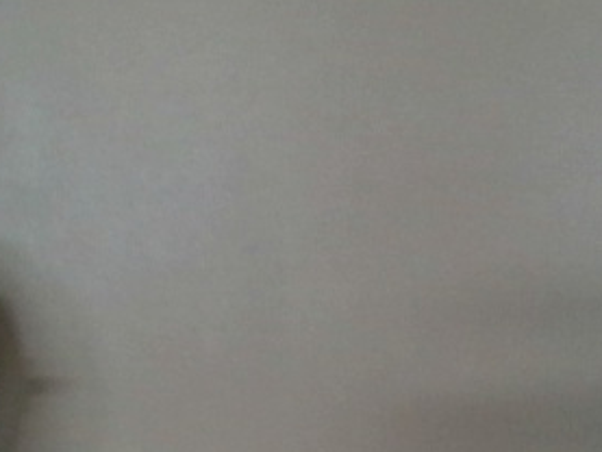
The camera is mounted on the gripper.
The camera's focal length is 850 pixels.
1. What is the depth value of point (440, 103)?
Around 60.3 centimeters
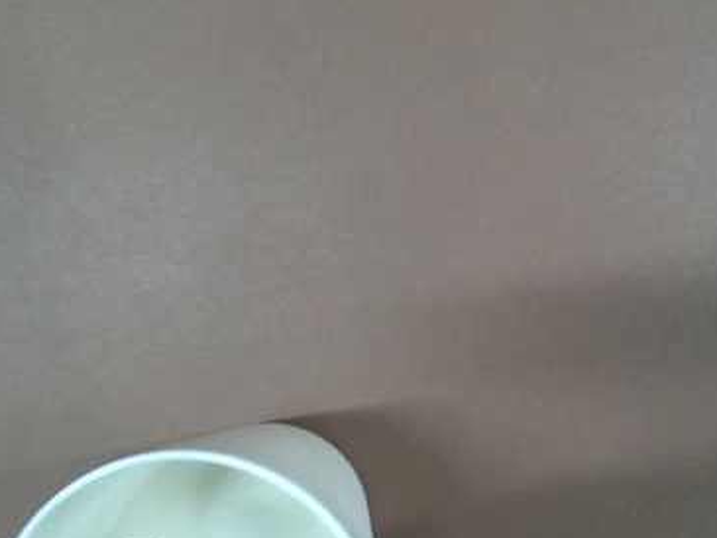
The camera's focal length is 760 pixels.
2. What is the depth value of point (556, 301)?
Around 22.2 centimeters
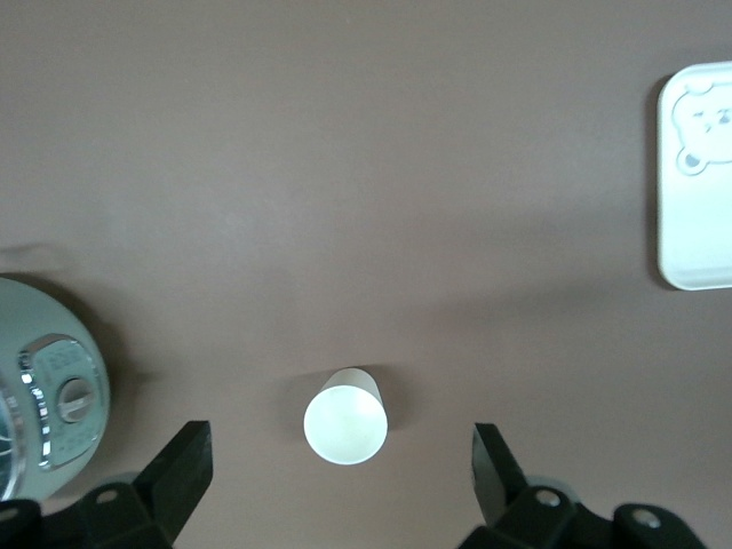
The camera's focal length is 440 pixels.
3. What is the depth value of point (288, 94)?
Around 45.1 centimeters
